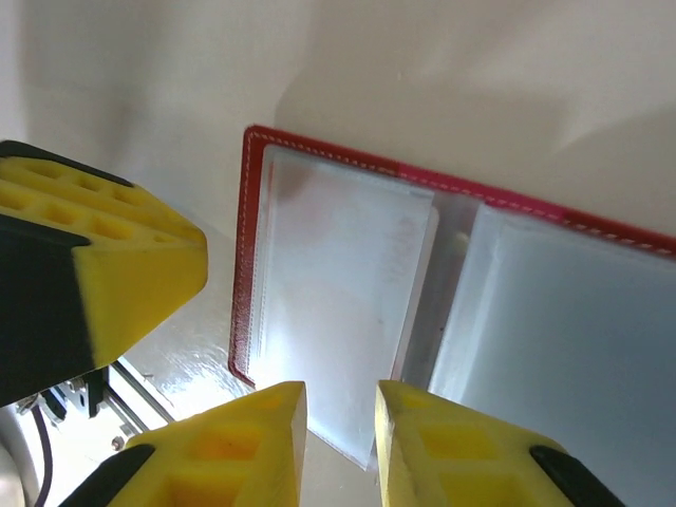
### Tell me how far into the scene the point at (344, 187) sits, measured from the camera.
11.8 cm

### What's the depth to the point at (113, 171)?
21.2 cm

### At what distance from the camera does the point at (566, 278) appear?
8.8 cm

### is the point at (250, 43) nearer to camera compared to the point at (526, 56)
No

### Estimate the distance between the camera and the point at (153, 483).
5.5 cm

